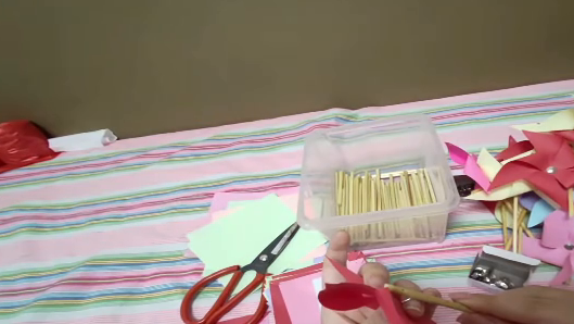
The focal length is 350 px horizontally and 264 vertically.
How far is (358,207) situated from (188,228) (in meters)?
0.246

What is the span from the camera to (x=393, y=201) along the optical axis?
441mm

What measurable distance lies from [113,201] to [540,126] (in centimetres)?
65.6

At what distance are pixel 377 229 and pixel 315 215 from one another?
88mm

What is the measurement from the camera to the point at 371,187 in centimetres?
47.4

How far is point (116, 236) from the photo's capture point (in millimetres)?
552

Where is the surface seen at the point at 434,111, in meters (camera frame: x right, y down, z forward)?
(0.264, -0.120, 0.612)

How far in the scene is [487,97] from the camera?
0.605 m

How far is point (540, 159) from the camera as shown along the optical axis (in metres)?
0.327

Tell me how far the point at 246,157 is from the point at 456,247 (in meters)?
0.413

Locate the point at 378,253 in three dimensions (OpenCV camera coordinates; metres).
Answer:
(0.113, 0.150, 0.403)

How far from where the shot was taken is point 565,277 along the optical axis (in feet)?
0.937

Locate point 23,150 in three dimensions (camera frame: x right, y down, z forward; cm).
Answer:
(-52.8, -2.0, 84.8)

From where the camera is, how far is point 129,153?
2.546 ft

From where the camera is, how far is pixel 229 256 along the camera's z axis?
444mm

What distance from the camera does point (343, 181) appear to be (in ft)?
1.625
